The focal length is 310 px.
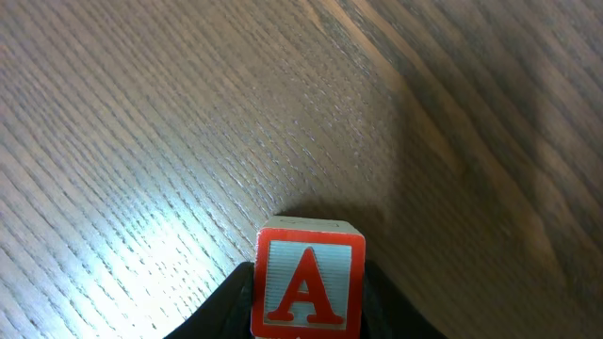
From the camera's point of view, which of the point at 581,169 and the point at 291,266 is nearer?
the point at 291,266

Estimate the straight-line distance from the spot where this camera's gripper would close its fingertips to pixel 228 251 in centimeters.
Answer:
3.3

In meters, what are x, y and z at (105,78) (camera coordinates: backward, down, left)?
(-0.116, -0.035, 0.076)

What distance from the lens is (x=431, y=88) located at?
121 mm

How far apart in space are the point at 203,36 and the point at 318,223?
0.084 m

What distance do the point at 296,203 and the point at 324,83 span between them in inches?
1.89

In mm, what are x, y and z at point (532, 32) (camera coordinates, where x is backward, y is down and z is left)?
(-125, -57, -95)

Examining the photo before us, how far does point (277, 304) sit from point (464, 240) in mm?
78

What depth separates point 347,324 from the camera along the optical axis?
0.083 meters

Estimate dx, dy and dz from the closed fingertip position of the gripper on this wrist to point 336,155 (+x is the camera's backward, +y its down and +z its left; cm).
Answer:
(-2.2, -3.9, -1.4)

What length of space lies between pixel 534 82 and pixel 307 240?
11.5cm

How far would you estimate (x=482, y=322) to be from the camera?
115 millimetres

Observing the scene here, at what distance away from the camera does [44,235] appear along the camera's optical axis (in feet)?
0.362

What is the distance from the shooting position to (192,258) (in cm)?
11.2

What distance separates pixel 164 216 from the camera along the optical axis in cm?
11.3

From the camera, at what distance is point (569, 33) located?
126 millimetres

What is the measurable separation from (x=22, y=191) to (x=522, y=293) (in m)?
0.192

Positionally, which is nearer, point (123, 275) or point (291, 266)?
point (291, 266)

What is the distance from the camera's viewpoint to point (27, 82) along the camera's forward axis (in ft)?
0.375

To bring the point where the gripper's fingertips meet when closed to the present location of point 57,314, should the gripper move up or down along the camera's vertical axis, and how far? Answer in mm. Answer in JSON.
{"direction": "down", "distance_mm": 18}

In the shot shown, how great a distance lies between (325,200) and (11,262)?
11.6cm

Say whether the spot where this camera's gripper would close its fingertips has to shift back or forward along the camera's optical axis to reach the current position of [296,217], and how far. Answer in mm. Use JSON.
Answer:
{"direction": "forward", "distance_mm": 18}

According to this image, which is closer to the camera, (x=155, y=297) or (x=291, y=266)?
(x=291, y=266)

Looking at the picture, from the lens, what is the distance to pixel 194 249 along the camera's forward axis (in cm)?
11.3

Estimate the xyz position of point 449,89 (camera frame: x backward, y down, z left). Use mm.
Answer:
(-122, -32, -58)
